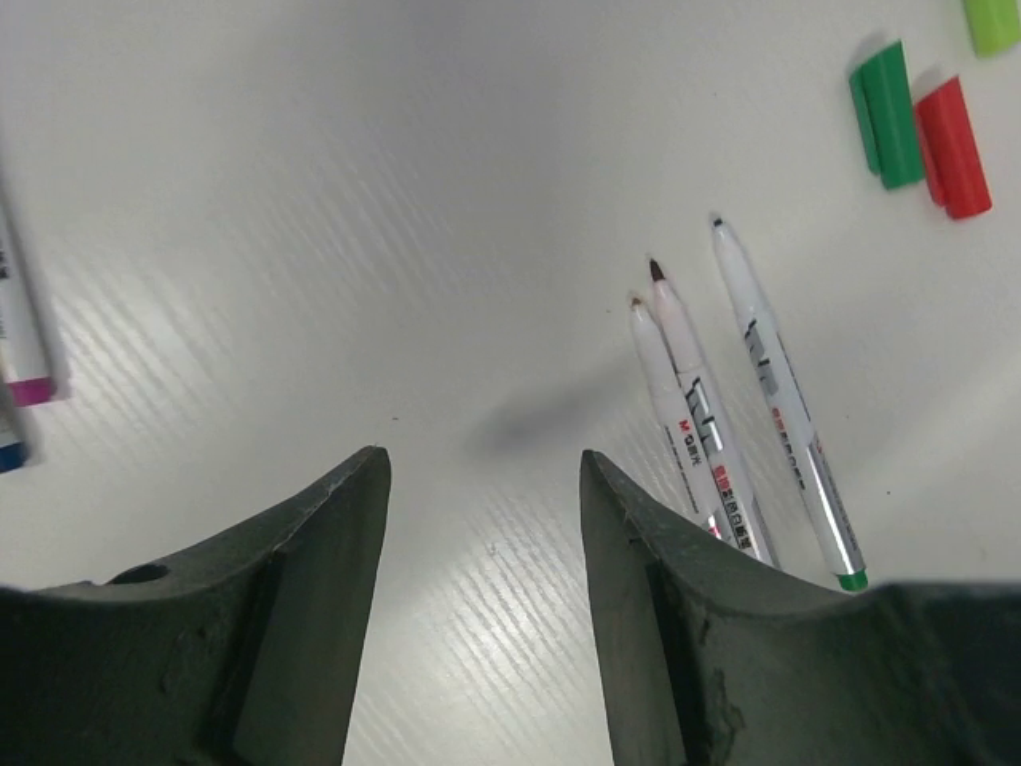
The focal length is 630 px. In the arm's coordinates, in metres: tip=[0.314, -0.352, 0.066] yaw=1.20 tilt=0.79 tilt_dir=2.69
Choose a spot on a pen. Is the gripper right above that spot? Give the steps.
Pen: at (806, 458)
Where the gripper would land: (503, 434)
Error right in the image ≈ 0.095 m
Error up in the image ≈ -0.008 m
Image right, in the arm's axes = (cos(yaw), sin(yaw)) = (cos(1.20), sin(1.20)) = (0.362, 0.932)
Image up, in the arm's axes = (-sin(yaw), cos(yaw)) = (-0.932, 0.362)
Move = error right × image right + error up × image up = 0.095 × (0.362, 0.932) + (-0.008) × (-0.932, 0.362) = (0.042, 0.086) m
New position = tip + move = (0.314, -0.352) + (0.042, 0.086) = (0.356, -0.266) m
Length of the move = √(0.042² + 0.086²) = 0.096 m
Lined up (within 0.02 m)? 0.096 ≥ 0.02, so no
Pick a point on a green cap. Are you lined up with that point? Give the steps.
Green cap: at (855, 578)
Where the gripper would land: (503, 434)
Error right in the image ≈ 0.115 m
Error up in the image ≈ -0.048 m
Image right, in the arm's axes = (cos(yaw), sin(yaw)) = (cos(1.20), sin(1.20)) = (0.362, 0.932)
Image up, in the arm's axes = (-sin(yaw), cos(yaw)) = (-0.932, 0.362)
Move = error right × image right + error up × image up = 0.115 × (0.362, 0.932) + (-0.048) × (-0.932, 0.362) = (0.086, 0.090) m
New position = tip + move = (0.314, -0.352) + (0.086, 0.090) = (0.400, -0.262) m
Length of the move = √(0.086² + 0.090²) = 0.124 m
Lined up (within 0.02 m)? 0.124 ≥ 0.02, so no
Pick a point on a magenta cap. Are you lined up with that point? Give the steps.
Magenta cap: at (26, 391)
Where the gripper would land: (503, 434)
Error right in the image ≈ -0.141 m
Error up in the image ≈ 0.016 m
Image right, in the arm's axes = (cos(yaw), sin(yaw)) = (cos(1.20), sin(1.20)) = (0.362, 0.932)
Image up, in the arm's axes = (-sin(yaw), cos(yaw)) = (-0.932, 0.362)
Move = error right × image right + error up × image up = -0.141 × (0.362, 0.932) + 0.016 × (-0.932, 0.362) = (-0.066, -0.126) m
New position = tip + move = (0.314, -0.352) + (-0.066, -0.126) = (0.248, -0.478) m
Length of the move = √((-0.066)² + (-0.126)²) = 0.142 m
Lined up (within 0.02 m)? 0.142 ≥ 0.02, so no
